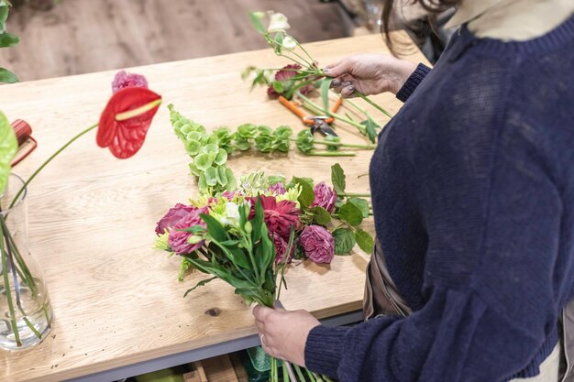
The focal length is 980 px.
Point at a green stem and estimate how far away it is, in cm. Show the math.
Position in the image: (48, 162)
Edge pixels: (10, 203), (97, 124)
Span in the image = sqrt((97 - 10)**2 + (203 - 124)**2) = 118 px
Actual span ~ 20.0 cm
Distance from the camera = focal length * actual span / span in the image = 980 * 20.0 / 118 = 166.1 cm
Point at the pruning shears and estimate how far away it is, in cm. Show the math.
Position in the image: (314, 119)
Edge pixels: (279, 101), (336, 135)
Span in the image = sqrt((336 - 279)**2 + (135 - 101)**2) = 66 px
Actual span ~ 16.0 cm
Distance from the camera = focal length * actual span / span in the image = 980 * 16.0 / 66 = 237.6 cm
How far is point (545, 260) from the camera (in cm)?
151.8
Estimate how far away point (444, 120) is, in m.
1.518
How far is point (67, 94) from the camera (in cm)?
236.7
